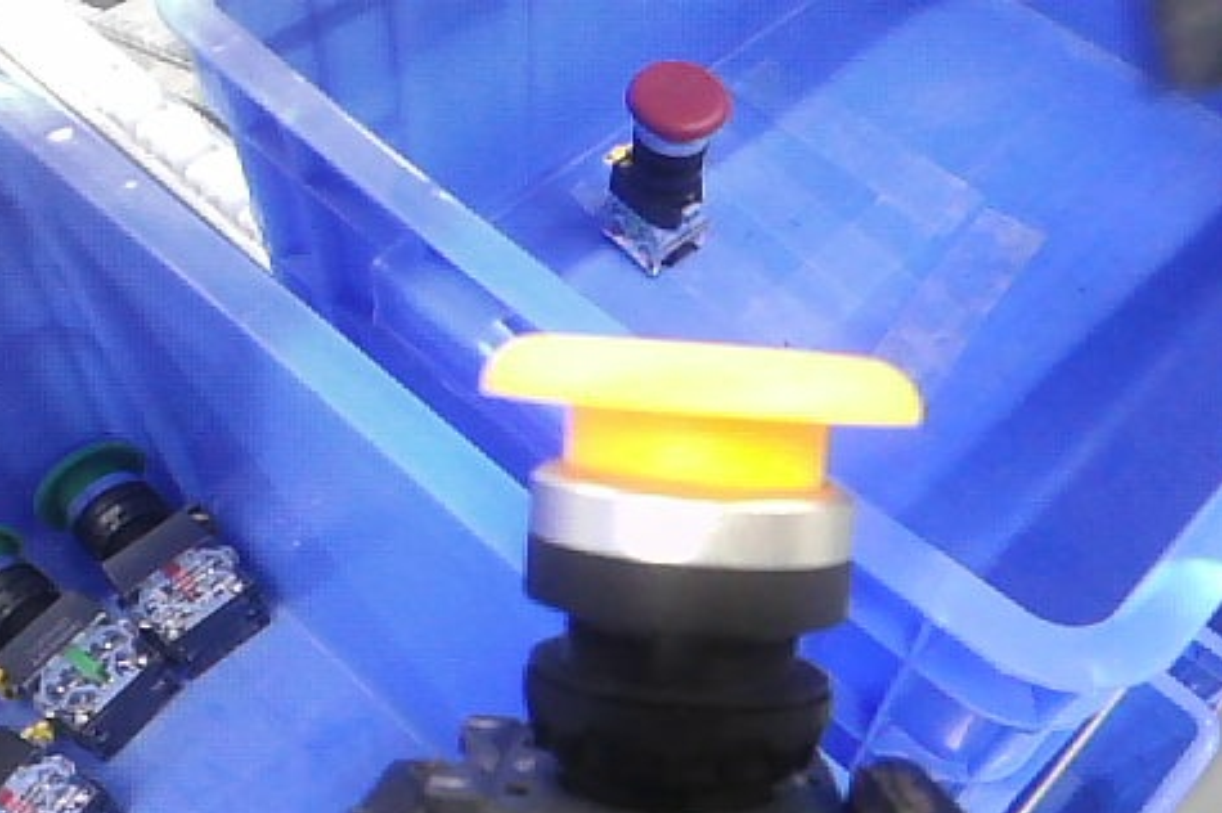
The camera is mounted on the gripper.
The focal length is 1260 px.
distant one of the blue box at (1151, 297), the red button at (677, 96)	the blue box
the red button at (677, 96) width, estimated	3.9 centimetres
